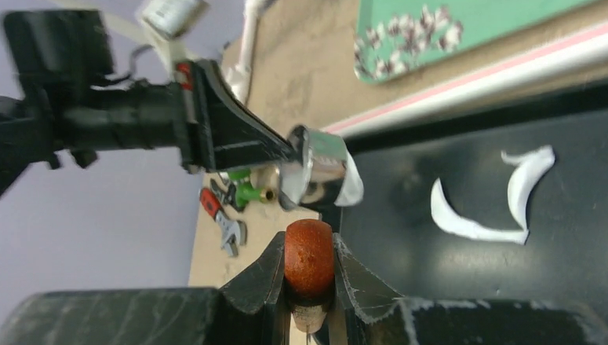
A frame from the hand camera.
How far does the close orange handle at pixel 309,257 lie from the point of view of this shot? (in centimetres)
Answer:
10.6
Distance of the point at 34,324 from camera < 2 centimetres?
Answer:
No
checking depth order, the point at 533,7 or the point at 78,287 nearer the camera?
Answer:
point at 533,7
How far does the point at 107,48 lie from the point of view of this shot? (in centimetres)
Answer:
29.6
